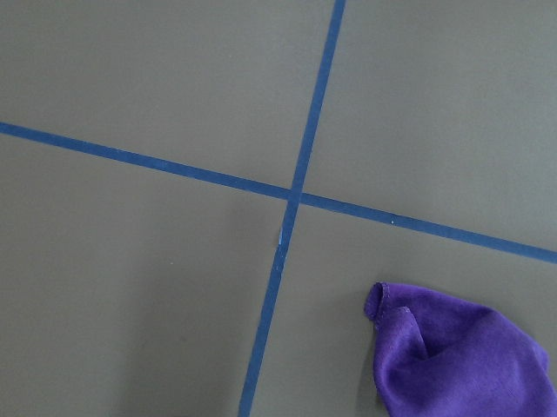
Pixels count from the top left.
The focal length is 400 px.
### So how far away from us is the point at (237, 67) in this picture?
It's roughly 367 millimeters from the lens.

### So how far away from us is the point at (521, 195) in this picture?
It's roughly 354 millimeters from the lens.

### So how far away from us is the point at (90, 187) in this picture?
It's roughly 351 millimeters from the lens.

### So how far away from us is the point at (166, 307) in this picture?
It's roughly 337 millimeters from the lens.

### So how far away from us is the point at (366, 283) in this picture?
It's roughly 342 millimeters from the lens.

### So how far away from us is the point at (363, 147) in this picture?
It's roughly 358 millimeters from the lens.

